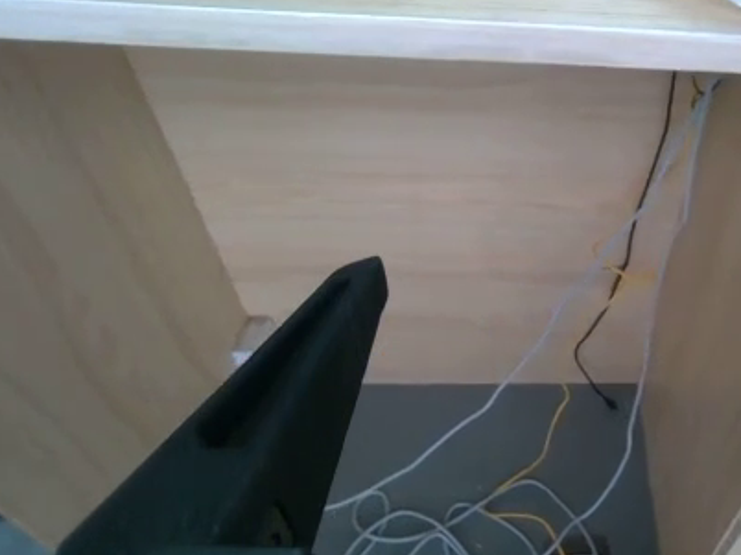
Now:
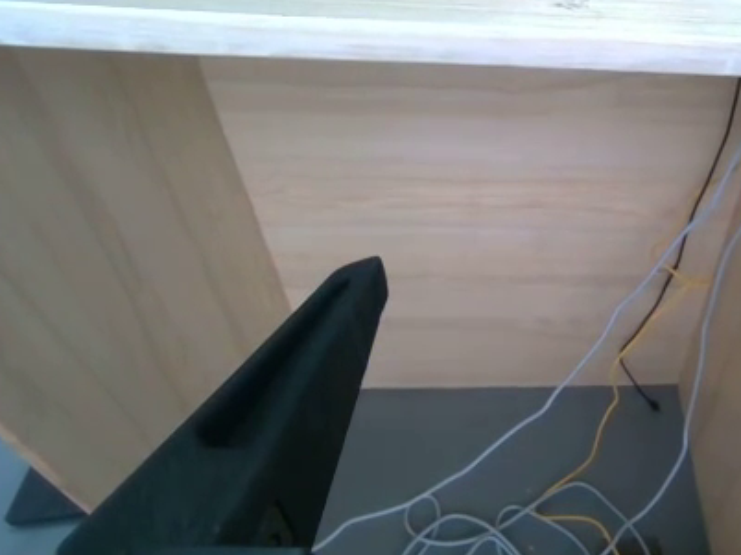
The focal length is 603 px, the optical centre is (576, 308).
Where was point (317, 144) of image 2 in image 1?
[254, 139]
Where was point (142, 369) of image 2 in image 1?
[63, 361]
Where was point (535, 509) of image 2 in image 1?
[484, 507]
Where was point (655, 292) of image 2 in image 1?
[604, 289]
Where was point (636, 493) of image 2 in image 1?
[587, 490]
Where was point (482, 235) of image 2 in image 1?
[426, 230]
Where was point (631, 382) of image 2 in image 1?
[586, 380]
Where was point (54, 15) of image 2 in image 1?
out of view
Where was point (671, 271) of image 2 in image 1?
[616, 268]
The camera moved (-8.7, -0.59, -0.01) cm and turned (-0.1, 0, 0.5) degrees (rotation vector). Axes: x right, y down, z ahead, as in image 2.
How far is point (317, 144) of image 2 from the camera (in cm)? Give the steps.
Same point in image 1: (254, 139)
Lens distortion: small
Corrected for the turn = (254, 139) rotated by (0.1, 0, -0.5) degrees = (252, 141)
Shift in x = 252 − 317 = -65 px
Pixels from centre = 252 − 576 = -324 px
Depth = (focal length × move right − pixels from centre × move ahead) ÷ shift = (603 × (-8.7) − (-324) × (-0.01)) ÷ (-65) = (-5246.1 − 3.24) ÷ (-65) = -5249.34 ÷ (-65) = 80.8 cm
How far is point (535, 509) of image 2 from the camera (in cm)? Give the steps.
Same point in image 1: (484, 507)
Lens distortion: small
Corrected for the turn = (484, 507) rotated by (0.1, 0, -0.5) degrees = (486, 507)
Shift in x = 486 − 535 = -49 px
Pixels from centre = 486 − 576 = -90 px
Depth = (focal length × move right − pixels from centre × move ahead) ÷ shift = (603 × (-8.7) − (-90) × (-0.01)) ÷ (-49) = (-5246.1 − 0.9) ÷ (-49) = -5247 ÷ (-49) = 107.1 cm
